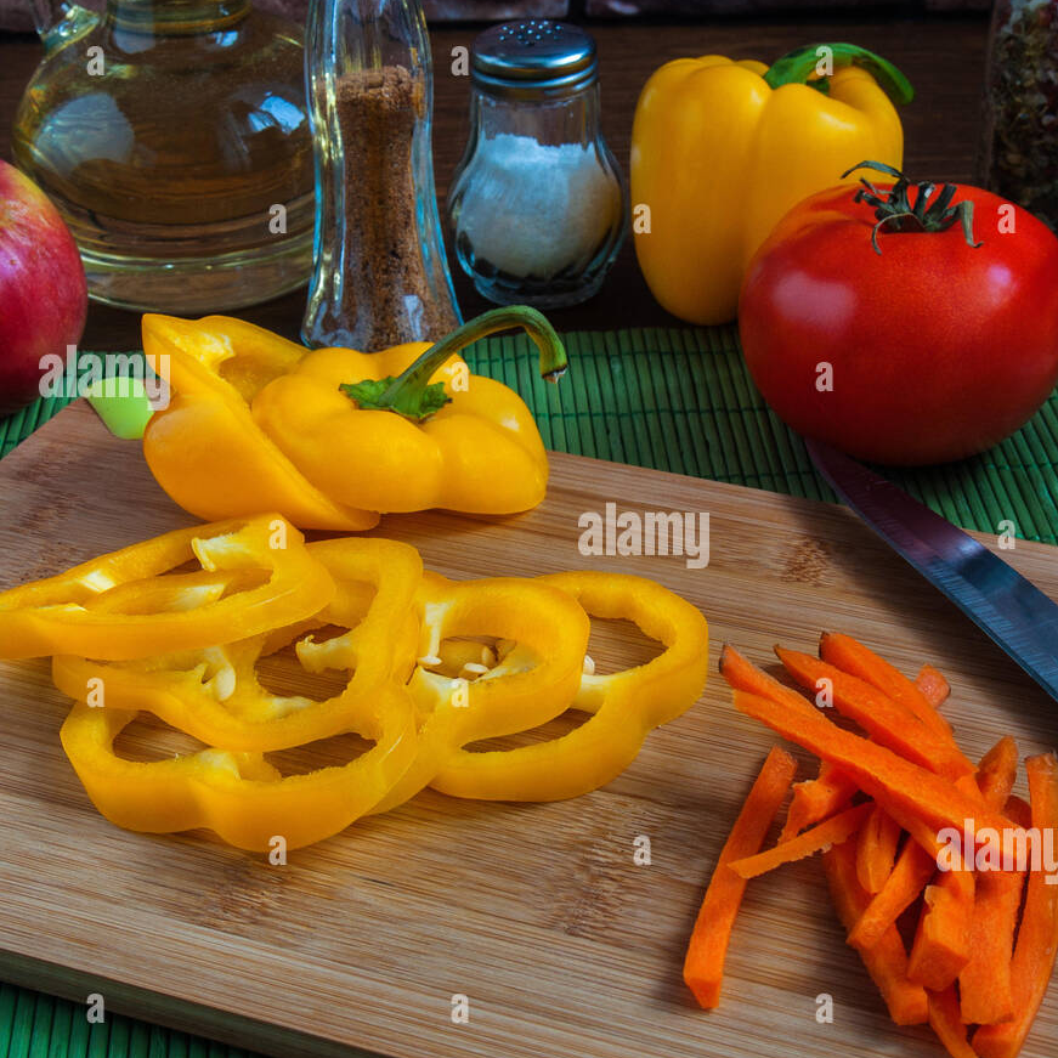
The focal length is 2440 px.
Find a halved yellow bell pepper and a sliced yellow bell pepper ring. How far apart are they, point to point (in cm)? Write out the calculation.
Halved yellow bell pepper: pixel (341, 424), depth ≈ 56.3 cm
Sliced yellow bell pepper ring: pixel (235, 682), depth ≈ 52.3 cm
Offset in the image plane ≈ 6.1 cm
Depth offset = 56.3 − 52.3 = 4.0 cm
Total distance = √(offset in the image plane² + depth offset²) = √(6.1² + 4.0²) = 7.3 cm
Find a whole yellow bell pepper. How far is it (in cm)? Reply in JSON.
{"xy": [747, 160], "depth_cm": 66.2}
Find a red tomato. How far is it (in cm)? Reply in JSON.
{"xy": [907, 328], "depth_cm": 59.0}
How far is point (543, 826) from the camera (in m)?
0.504
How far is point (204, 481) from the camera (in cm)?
55.9
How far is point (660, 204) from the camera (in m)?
0.673
